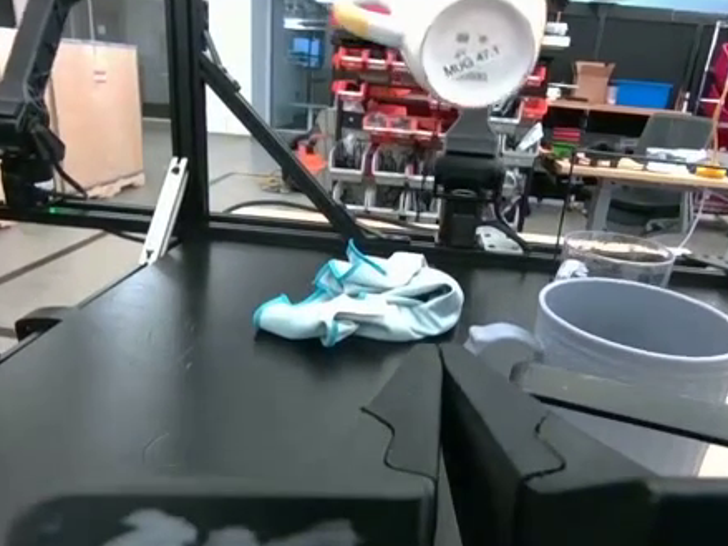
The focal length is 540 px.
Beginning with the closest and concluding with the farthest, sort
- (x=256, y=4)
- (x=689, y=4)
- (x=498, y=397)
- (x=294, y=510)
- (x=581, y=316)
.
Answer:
(x=294, y=510) < (x=498, y=397) < (x=581, y=316) < (x=689, y=4) < (x=256, y=4)

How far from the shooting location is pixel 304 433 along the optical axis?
0.350 meters

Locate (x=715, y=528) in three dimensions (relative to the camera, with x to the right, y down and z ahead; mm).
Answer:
(23, 17, 34)

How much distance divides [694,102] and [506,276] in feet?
12.518

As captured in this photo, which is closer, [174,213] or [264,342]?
[264,342]

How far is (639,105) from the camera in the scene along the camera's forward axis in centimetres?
356.4

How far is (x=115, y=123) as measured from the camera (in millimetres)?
3584

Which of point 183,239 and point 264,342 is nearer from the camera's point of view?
point 264,342

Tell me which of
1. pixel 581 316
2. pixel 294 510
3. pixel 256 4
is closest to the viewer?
pixel 294 510

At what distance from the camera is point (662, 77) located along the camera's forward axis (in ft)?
11.795

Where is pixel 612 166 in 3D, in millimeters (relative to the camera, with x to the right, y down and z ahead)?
(1064, -453, 2251)

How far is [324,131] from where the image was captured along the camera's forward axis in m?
2.414

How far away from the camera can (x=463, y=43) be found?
0.262m

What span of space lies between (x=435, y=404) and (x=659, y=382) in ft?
0.558

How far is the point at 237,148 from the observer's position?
13.460 feet

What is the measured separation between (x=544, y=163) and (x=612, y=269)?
2199 mm

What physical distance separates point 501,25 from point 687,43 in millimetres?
4163

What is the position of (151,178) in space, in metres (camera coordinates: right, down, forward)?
(-1.519, -0.678, 3.907)

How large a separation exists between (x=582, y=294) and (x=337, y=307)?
23.3 cm

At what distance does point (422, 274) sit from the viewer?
53.1 centimetres

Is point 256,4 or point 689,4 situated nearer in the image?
point 689,4

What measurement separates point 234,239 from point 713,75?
398.1 centimetres

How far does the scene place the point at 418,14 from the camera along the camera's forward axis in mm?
270
